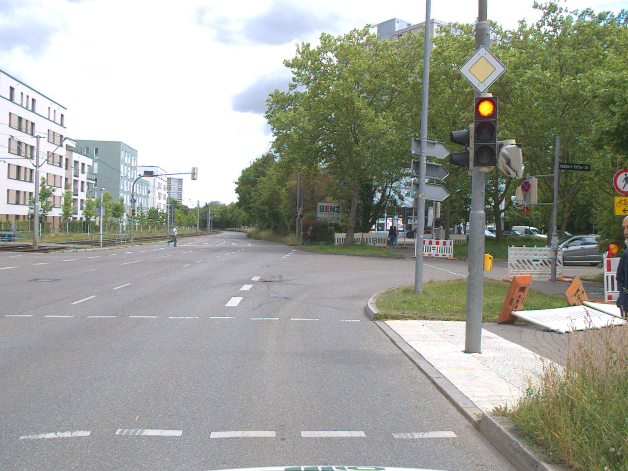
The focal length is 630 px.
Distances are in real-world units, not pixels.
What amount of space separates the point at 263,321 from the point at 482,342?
3.61m

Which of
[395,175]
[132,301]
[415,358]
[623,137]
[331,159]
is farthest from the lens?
[331,159]

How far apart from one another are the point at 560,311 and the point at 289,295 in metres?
6.07

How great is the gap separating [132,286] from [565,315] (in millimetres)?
10273

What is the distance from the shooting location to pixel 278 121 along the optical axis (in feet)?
135

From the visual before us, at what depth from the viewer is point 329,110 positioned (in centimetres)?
4256

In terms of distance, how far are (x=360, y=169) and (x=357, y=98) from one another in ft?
21.4

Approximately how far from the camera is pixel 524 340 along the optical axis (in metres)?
9.13

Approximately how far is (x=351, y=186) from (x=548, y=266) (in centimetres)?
3406

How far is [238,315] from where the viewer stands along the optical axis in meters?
11.4

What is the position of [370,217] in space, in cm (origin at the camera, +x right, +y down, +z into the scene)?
(484, -147, 5423)

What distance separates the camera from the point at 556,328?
33.2 feet

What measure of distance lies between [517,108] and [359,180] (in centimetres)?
2165

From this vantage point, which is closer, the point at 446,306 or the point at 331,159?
the point at 446,306

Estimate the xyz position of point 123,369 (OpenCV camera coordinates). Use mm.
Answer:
(-2081, 1396, 6881)

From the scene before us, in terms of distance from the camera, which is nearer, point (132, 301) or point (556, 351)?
point (556, 351)

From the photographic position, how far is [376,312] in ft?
36.8

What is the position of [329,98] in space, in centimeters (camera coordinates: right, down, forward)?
(104, -869, 4213)

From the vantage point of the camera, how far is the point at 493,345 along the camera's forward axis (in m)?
8.50

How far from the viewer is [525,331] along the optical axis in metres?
9.97

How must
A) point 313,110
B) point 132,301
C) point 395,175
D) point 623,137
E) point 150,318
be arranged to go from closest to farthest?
1. point 150,318
2. point 132,301
3. point 623,137
4. point 313,110
5. point 395,175

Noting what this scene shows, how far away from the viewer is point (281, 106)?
143 ft

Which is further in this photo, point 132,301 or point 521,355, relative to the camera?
point 132,301
